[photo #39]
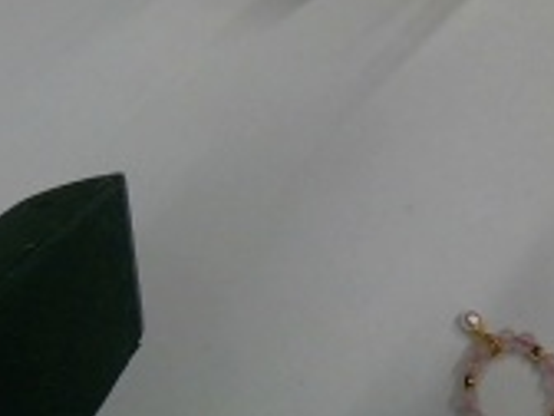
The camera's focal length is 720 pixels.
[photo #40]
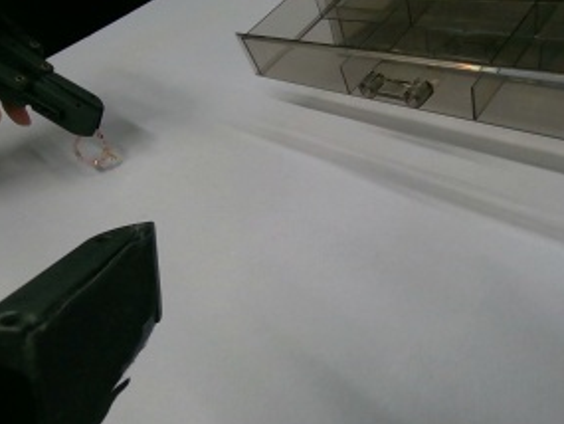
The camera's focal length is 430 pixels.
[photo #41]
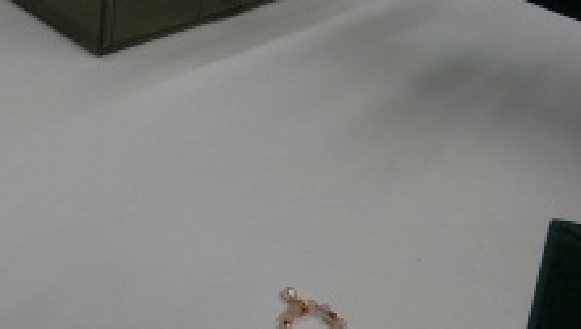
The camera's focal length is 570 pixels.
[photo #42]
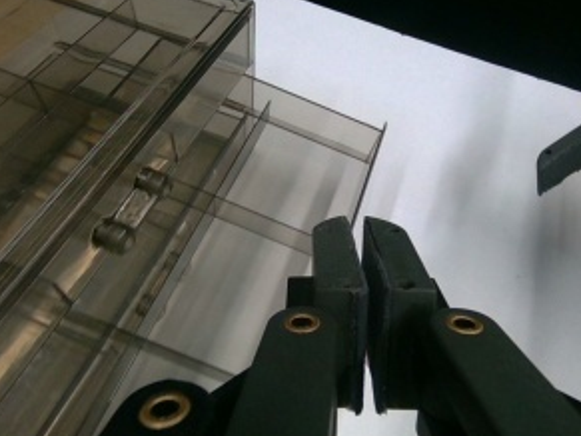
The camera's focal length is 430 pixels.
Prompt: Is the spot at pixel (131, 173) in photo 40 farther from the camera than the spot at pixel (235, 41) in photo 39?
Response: yes

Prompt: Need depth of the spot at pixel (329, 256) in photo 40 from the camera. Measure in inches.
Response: around 7.7 in

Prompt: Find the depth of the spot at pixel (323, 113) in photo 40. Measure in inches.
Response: around 10.9 in

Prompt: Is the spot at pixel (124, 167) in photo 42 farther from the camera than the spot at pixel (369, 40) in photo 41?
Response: no

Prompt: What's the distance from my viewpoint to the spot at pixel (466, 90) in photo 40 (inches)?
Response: around 7.0 in

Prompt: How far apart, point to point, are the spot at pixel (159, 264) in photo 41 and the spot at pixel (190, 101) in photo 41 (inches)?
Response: around 4.5 in

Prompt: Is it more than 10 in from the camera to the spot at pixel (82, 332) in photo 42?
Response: no

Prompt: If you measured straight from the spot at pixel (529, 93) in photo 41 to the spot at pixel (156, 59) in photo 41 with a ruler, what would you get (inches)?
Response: around 9.9 in

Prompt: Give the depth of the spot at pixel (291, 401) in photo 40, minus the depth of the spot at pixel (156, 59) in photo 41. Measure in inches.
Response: -6.4 in

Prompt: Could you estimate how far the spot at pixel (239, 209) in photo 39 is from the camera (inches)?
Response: around 7.3 in

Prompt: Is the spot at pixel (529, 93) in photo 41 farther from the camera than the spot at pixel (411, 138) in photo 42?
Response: yes

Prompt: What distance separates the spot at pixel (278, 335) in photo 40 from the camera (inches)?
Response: around 7.0 in

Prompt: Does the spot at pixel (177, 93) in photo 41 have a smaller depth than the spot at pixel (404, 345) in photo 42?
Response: no

